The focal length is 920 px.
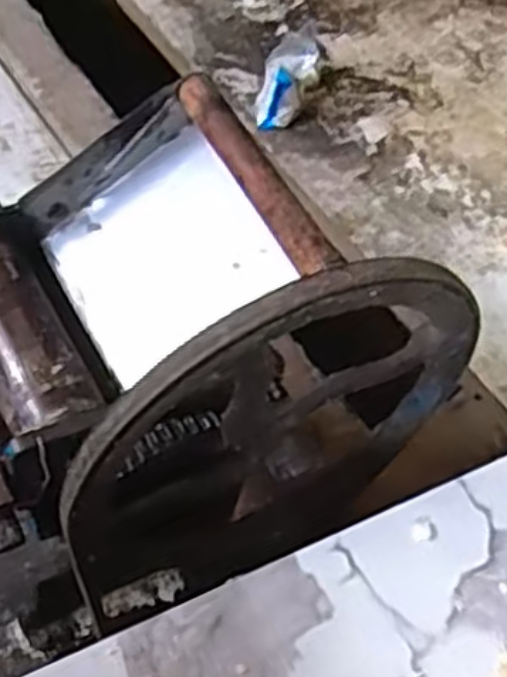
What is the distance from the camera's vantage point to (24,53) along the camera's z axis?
109.6 cm

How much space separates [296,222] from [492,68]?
32.42 inches

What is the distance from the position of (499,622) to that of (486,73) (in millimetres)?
891

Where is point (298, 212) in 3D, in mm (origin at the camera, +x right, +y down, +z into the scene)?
(24, -68, 502)

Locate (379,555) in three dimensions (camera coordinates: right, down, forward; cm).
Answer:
(6.6, 11.5, 49.6)

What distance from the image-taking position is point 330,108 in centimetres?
109.7

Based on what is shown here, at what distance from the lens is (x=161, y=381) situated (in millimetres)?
418

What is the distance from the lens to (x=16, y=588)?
0.66 meters

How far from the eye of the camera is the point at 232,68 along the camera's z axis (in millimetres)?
1109

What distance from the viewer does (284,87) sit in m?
1.02

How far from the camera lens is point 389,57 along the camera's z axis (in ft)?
3.91

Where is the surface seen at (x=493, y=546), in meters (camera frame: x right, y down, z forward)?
(0.129, 0.113, 0.513)

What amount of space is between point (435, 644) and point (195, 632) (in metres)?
0.12

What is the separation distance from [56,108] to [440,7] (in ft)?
1.84

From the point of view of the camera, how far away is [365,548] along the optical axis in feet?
1.63

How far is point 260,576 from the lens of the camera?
0.47m

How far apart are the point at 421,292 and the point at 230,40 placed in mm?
765

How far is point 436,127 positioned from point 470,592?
0.74m

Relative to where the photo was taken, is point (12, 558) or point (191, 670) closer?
point (191, 670)
